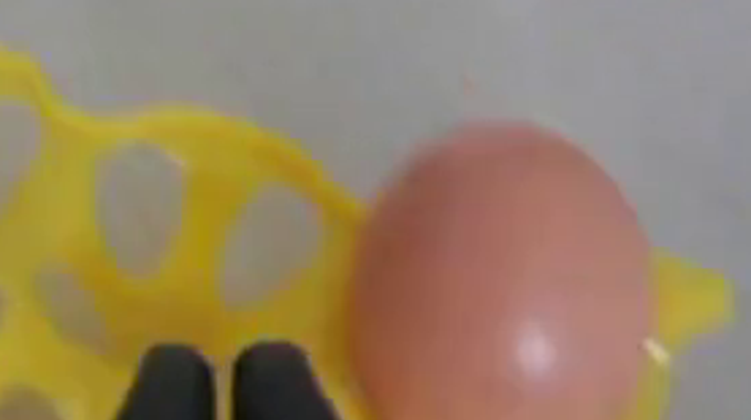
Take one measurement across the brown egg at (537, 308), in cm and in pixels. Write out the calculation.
Real size ≈ 4.3 cm
Edges: (348, 308), (652, 308)
Apparent size = 652 − 348 = 304 px
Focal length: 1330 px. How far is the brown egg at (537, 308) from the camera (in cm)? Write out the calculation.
Distance from the camera = focal length × real size ÷ apparent size = 1330 × 4.3 ÷ 304 = 18.8 cm
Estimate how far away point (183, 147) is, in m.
0.248
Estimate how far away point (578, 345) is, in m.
0.178
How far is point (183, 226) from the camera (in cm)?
24.2
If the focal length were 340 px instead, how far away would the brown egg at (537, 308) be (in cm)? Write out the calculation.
Distance from the camera = focal length × real size ÷ apparent size = 340 × 4.3 ÷ 304 = 4.8 cm
